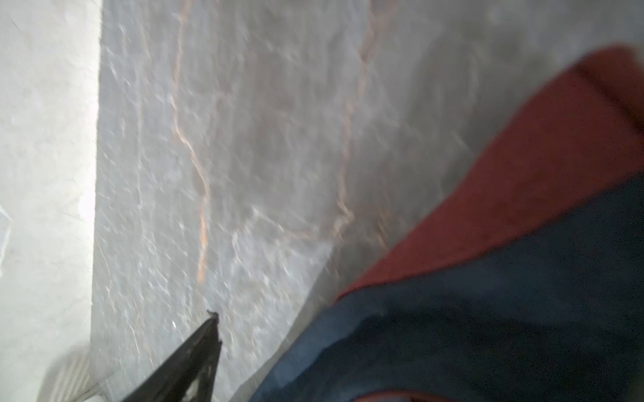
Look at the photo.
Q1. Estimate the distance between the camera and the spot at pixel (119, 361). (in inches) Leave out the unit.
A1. 13.8

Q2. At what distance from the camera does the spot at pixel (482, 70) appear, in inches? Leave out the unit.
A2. 2.6

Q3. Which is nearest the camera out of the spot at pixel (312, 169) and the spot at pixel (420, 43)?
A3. spot at pixel (420, 43)

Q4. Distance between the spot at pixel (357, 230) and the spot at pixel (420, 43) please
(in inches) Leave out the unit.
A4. 2.6

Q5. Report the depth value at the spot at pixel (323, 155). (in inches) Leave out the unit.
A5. 3.8

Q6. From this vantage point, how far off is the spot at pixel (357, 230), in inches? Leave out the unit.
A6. 3.8

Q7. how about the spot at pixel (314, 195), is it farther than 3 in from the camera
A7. yes

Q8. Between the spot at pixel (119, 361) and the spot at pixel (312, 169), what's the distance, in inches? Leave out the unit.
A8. 18.1

